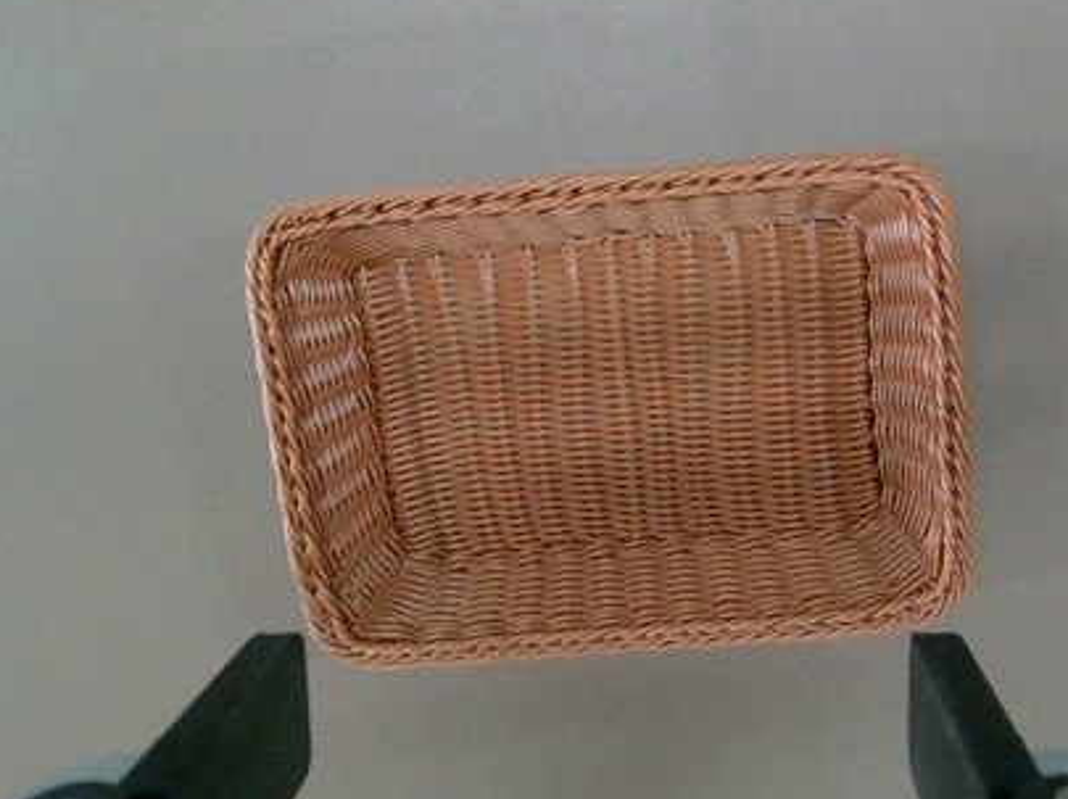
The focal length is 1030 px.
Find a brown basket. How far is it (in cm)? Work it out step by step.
Location: (618, 185)
Edges: (270, 441), (967, 384)
Size in the image = √((967 - 270)² + (441 - 384)²) = 699 px
Physical size ≈ 34.7 cm
Distance = focal length · physical size / size in the image = 1030 · 34.7 / 699 = 51.1 cm
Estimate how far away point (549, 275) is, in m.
0.552
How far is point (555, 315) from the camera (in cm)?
55.6
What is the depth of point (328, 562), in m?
0.530
